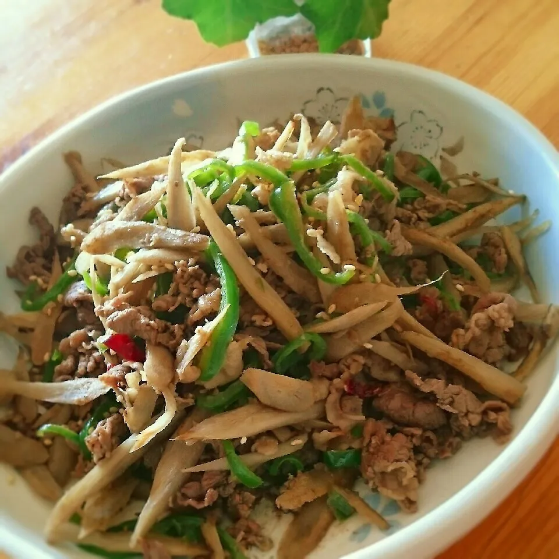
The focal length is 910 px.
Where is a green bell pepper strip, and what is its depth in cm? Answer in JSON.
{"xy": [227, 321], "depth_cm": 30.8}
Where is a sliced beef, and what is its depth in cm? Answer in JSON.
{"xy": [466, 408], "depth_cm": 31.4}
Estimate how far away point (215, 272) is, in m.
0.33
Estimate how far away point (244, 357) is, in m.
0.32
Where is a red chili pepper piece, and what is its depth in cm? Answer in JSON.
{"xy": [126, 347], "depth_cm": 32.2}
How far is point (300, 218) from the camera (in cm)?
32.5
